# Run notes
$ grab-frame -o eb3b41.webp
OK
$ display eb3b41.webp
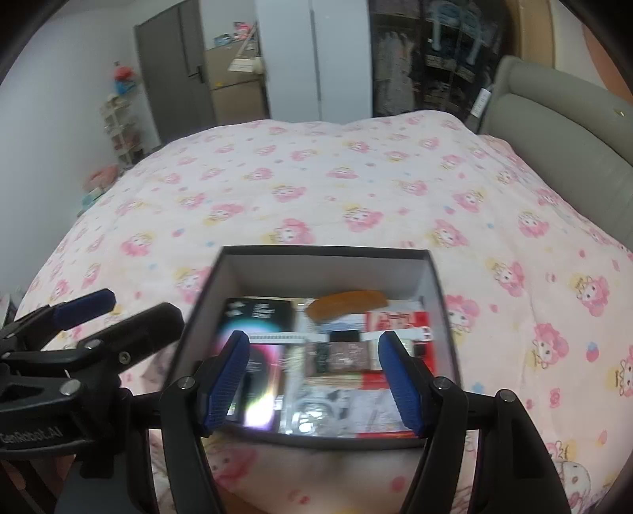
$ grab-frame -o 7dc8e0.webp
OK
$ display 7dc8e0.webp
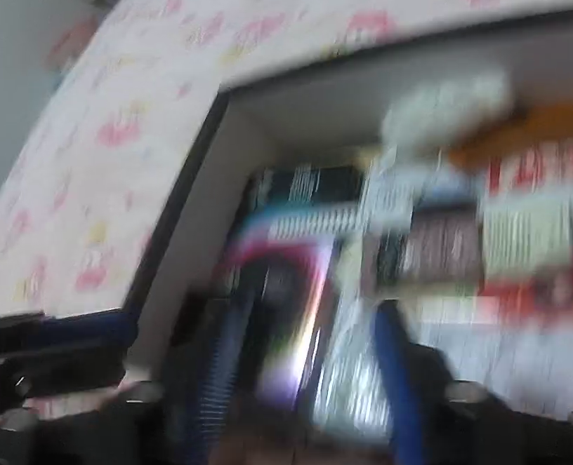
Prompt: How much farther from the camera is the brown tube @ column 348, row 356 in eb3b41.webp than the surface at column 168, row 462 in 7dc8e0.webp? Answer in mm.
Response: 191 millimeters

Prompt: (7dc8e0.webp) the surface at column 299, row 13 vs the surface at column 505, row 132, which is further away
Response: the surface at column 299, row 13

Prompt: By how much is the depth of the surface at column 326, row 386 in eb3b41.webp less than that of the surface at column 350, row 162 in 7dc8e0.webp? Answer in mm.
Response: 61 millimeters

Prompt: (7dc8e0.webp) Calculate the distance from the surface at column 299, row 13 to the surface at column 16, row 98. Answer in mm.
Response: 2071 millimeters

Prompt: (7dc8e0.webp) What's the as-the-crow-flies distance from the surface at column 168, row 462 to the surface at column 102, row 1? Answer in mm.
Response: 2735 millimeters

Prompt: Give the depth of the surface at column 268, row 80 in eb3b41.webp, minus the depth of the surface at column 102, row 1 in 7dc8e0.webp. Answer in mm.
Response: -774 millimeters

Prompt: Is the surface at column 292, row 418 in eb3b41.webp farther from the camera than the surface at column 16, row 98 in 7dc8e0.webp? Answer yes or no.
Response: no

